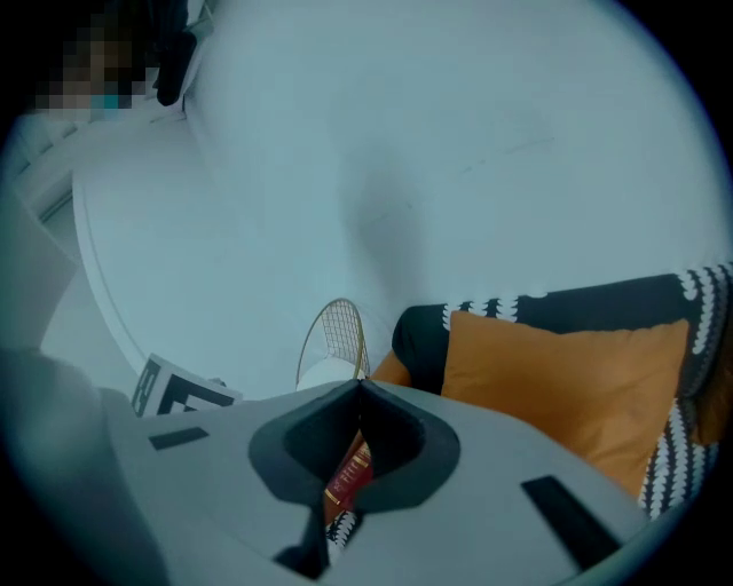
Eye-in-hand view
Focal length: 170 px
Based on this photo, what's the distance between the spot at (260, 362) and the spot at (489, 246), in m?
Looks like 1.065 metres.
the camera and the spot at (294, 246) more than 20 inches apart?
Yes.
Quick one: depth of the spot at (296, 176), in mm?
Around 493 millimetres.
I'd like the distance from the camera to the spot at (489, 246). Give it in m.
Roughly 0.303 metres from the viewpoint.
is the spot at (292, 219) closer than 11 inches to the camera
No.
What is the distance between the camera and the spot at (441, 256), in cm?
It's roughly 38.3 centimetres from the lens.
